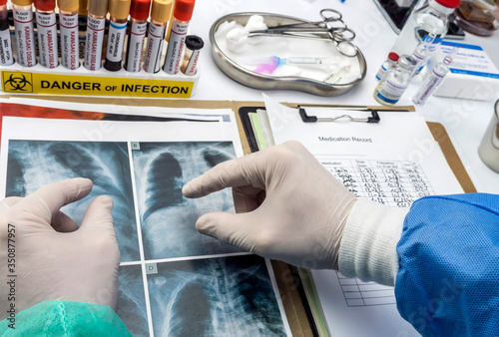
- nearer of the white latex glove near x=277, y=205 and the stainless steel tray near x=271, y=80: white latex glove
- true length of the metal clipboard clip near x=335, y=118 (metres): 0.104
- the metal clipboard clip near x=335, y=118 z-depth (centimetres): 84.0
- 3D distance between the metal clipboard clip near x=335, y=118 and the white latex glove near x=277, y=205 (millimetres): 199
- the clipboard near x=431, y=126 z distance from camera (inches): 35.3
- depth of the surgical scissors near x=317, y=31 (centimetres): 92.8
